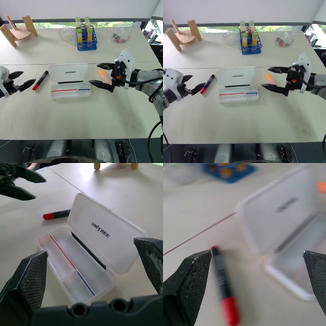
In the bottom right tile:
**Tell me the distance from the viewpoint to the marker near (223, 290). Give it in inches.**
7.2 inches.

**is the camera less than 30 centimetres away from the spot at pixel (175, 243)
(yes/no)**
Yes.

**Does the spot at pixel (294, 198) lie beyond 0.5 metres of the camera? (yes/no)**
No.

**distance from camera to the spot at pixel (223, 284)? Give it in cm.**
18.8 centimetres.

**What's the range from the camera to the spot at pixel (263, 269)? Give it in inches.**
8.3 inches.

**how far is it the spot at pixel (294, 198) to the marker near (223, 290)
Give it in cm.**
19.0 centimetres.

